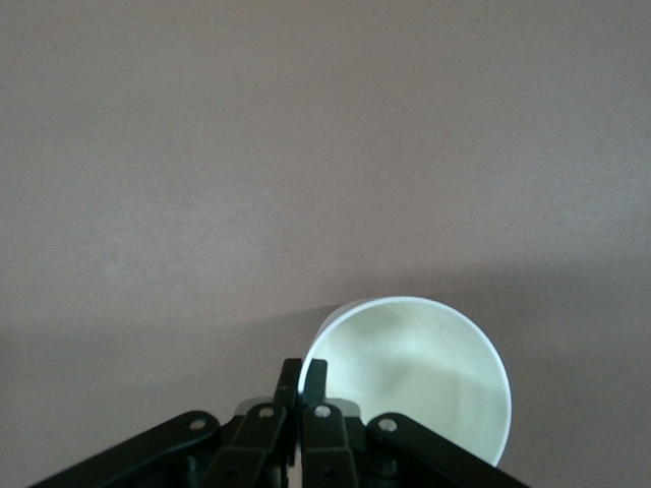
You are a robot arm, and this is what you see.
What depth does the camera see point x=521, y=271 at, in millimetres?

230

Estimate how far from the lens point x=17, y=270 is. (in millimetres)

244

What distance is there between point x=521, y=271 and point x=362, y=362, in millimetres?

107

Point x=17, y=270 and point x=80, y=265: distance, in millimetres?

41

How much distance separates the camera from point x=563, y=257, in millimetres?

229

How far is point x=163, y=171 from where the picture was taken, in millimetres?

243

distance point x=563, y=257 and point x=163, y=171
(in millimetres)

246

